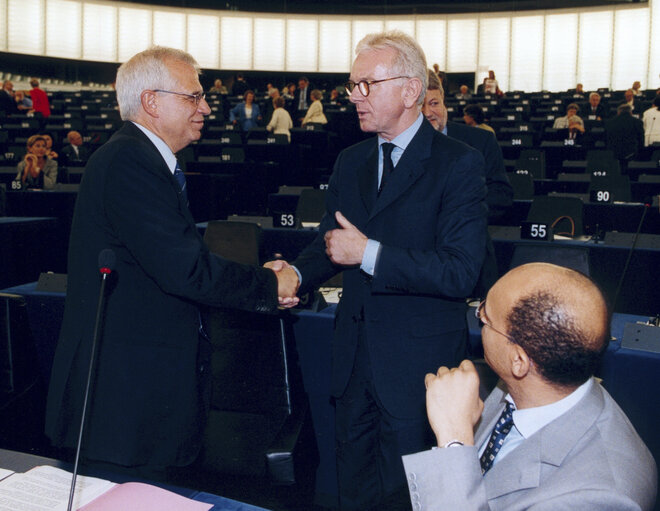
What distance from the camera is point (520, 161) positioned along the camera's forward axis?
816 centimetres

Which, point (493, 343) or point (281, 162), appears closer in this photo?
point (493, 343)

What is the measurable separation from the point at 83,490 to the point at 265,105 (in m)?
14.0

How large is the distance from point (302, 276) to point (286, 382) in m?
0.33

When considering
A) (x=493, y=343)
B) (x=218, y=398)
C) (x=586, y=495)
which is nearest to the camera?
(x=586, y=495)

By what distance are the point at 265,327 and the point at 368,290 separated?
417 millimetres

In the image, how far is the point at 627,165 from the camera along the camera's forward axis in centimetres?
836

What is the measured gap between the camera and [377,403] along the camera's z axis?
178 centimetres

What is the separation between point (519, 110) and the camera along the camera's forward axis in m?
14.0

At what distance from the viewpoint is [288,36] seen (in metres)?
21.5

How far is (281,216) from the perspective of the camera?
4.51 metres

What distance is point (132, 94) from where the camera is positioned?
1.76m

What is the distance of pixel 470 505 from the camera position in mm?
1087

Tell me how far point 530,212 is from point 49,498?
13.7ft

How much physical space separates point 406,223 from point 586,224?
3824mm

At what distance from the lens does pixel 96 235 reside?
1612 millimetres

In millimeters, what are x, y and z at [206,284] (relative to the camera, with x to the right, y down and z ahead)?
(-306, 72, 1664)

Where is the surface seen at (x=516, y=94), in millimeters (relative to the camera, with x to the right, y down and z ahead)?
(5034, -4346, 18125)

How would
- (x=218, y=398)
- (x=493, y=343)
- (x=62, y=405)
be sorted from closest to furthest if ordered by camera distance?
1. (x=493, y=343)
2. (x=62, y=405)
3. (x=218, y=398)

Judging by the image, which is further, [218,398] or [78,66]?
[78,66]

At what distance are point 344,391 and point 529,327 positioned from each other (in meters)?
0.81

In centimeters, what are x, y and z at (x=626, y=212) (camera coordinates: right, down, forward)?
(222, -32, 503)

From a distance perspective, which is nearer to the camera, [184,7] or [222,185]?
[222,185]
